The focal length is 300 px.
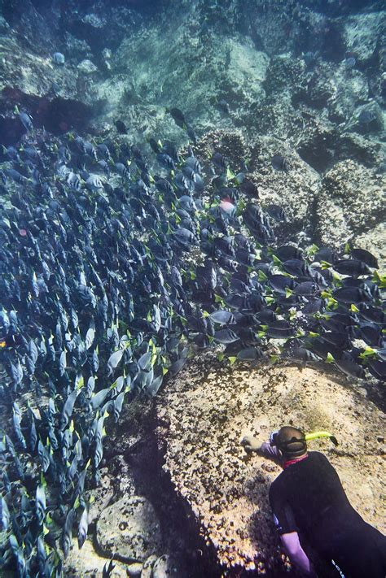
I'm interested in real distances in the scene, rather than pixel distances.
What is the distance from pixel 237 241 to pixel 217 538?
4386 mm

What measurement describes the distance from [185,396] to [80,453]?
4.90 ft

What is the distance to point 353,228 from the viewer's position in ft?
23.3

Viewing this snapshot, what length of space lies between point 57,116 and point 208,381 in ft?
47.9

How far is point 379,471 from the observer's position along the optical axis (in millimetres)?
3035

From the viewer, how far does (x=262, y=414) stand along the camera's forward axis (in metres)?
3.54

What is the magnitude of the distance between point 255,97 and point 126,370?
13.2m

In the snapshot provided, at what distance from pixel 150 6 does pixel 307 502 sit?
24460 mm

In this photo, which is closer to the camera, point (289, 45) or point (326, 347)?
point (326, 347)

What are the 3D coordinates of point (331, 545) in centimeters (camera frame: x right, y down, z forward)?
(101, 187, 219)

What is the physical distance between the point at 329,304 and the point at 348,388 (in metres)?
1.19

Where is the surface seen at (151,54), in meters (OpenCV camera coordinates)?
(-2.08, -11.93, 15.22)

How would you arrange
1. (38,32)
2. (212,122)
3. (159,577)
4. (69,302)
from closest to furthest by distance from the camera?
(159,577) → (69,302) → (212,122) → (38,32)

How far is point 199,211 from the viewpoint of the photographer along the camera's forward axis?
724 cm

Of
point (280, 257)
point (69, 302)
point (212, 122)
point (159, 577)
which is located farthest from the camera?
point (212, 122)

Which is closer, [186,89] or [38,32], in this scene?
[186,89]

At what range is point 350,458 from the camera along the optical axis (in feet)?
10.1

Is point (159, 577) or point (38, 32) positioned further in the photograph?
point (38, 32)

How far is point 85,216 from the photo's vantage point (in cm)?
785

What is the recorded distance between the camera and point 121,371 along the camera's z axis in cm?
518

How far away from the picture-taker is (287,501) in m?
2.46

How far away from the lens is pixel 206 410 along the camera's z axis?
12.4ft

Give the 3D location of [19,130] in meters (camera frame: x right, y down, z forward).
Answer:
(-7.43, -6.79, 12.83)
